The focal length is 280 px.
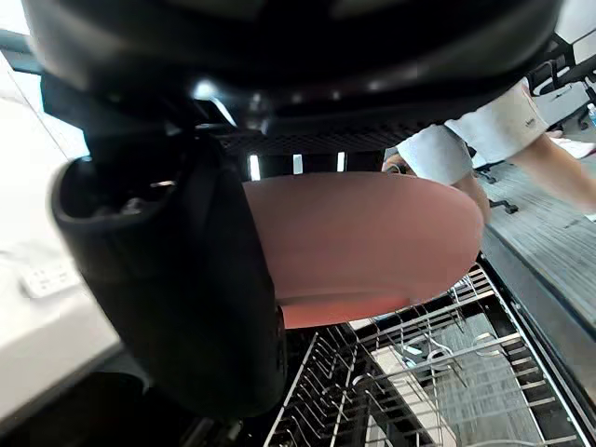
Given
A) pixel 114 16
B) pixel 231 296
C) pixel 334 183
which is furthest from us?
pixel 334 183

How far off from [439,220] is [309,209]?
43 millimetres

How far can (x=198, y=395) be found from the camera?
0.066 meters

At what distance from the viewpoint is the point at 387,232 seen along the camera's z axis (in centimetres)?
8.4

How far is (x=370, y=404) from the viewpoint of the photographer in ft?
1.803

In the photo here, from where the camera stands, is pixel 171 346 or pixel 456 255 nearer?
pixel 171 346

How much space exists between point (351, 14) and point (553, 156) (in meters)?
1.031

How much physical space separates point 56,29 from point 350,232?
0.072 m

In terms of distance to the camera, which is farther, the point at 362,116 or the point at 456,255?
the point at 456,255

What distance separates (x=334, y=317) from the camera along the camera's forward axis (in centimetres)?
13.2

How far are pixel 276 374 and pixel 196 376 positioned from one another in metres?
0.022

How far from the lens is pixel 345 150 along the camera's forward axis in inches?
3.51

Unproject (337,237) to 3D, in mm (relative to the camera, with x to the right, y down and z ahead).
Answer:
(10, 3, 81)

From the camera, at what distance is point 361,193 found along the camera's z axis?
0.083 metres

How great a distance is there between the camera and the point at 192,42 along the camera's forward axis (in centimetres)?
4.2

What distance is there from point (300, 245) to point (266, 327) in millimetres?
24

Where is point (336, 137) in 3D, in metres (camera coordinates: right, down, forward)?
(0.010, -0.025, 0.077)

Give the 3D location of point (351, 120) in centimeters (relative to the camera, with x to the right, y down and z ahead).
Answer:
(1.0, -2.2, 5.9)

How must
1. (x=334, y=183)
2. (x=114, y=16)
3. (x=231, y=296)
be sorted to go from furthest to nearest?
(x=334, y=183), (x=231, y=296), (x=114, y=16)

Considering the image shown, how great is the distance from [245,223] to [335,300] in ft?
0.140

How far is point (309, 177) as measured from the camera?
0.275ft

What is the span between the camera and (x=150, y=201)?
0.049 m
